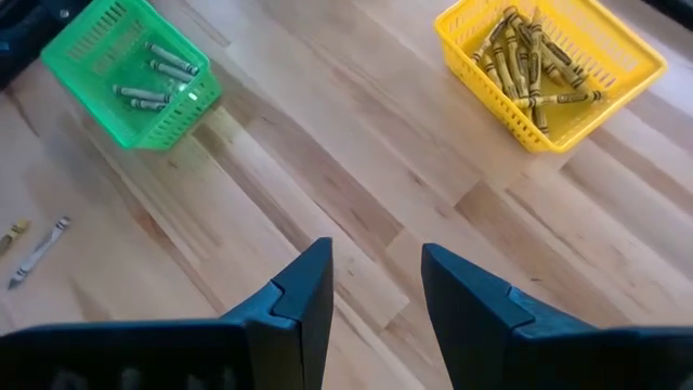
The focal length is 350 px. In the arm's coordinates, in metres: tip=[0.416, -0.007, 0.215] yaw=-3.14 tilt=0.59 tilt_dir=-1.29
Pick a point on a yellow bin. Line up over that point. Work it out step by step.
Yellow bin: pixel (619, 60)
Where the gripper would land: (408, 263)
Gap right in the picture ≈ 0.182 m
Gap up in the picture ≈ 0.169 m
Picture right, in the arm's axes = (cos(yaw), sin(yaw)) = (cos(-3.14), sin(-3.14)) = (-1.000, -0.002)
Picture up, in the arm's axes = (-sin(yaw), cos(yaw)) = (0.002, -1.000)
Move = gap right × picture right + gap up × picture up = 0.182 × (-1.000, -0.002) + 0.169 × (0.002, -1.000) = (-0.182, -0.169) m
Goal = tip + move = (0.416, -0.007) + (-0.182, -0.169) = (0.234, -0.176) m
Length of the move = √((-0.182)² + (-0.169)²) = 0.248 m
Lined up to begin with (within 0.02 m)? 0.248 ≥ 0.02, so no
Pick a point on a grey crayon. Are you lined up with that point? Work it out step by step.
Grey crayon: pixel (61, 226)
Where the gripper would land: (408, 263)
Gap right in the picture ≈ -0.368 m
Gap up in the picture ≈ 0.038 m
Picture right, in the arm's axes = (cos(yaw), sin(yaw)) = (cos(-3.14), sin(-3.14)) = (-1.000, -0.002)
Picture up, in the arm's axes = (-sin(yaw), cos(yaw)) = (0.002, -1.000)
Move = gap right × picture right + gap up × picture up = -0.368 × (-1.000, -0.002) + 0.038 × (0.002, -1.000) = (0.368, -0.037) m
Goal = tip + move = (0.416, -0.007) + (0.368, -0.037) = (0.784, -0.044) m
Length of the move = √(0.368² + (-0.037)²) = 0.370 m
Lined up (within 0.02 m)? 0.370 ≥ 0.02, so no
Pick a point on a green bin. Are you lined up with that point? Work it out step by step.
Green bin: pixel (97, 55)
Where the gripper would land: (408, 263)
Gap right in the picture ≈ -0.329 m
Gap up in the picture ≈ 0.222 m
Picture right, in the arm's axes = (cos(yaw), sin(yaw)) = (cos(-3.14), sin(-3.14)) = (-1.000, -0.002)
Picture up, in the arm's axes = (-sin(yaw), cos(yaw)) = (0.002, -1.000)
Move = gap right × picture right + gap up × picture up = -0.329 × (-1.000, -0.002) + 0.222 × (0.002, -1.000) = (0.329, -0.221) m
Goal = tip + move = (0.416, -0.007) + (0.329, -0.221) = (0.745, -0.228) m
Length of the move = √(0.329² + (-0.221)²) = 0.396 m
Lined up (within 0.02 m)? 0.396 ≥ 0.02, so no
